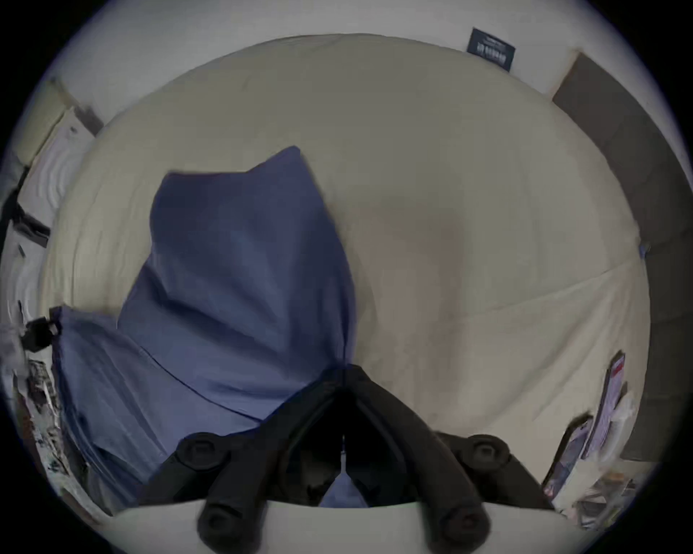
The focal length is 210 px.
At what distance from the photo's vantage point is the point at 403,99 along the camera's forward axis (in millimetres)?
161

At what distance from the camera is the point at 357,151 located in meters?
0.140

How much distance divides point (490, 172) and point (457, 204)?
66mm

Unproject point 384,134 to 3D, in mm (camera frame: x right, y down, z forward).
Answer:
(33, -122, 145)

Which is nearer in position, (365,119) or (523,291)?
(523,291)

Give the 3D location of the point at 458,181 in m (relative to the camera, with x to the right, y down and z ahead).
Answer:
(0.090, -0.077, 0.137)

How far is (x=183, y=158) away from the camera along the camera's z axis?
0.139 metres

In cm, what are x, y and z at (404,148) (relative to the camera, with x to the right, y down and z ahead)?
(4.8, -10.5, 14.2)

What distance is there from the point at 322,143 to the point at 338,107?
59 millimetres

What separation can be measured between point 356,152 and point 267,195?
7.5 cm

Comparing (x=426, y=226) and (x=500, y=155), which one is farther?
(x=500, y=155)

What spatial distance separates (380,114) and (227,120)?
159mm

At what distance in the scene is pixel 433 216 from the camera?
5.11 inches

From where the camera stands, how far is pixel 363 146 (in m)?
0.141

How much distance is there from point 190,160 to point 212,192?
2.18 inches

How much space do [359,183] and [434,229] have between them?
6.1 cm

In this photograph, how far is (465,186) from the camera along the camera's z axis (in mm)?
137

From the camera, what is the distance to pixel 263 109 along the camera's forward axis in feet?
0.502

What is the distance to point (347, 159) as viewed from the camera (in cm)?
13.8

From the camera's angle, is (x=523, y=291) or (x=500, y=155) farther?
(x=500, y=155)

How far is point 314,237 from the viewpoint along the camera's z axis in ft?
0.459
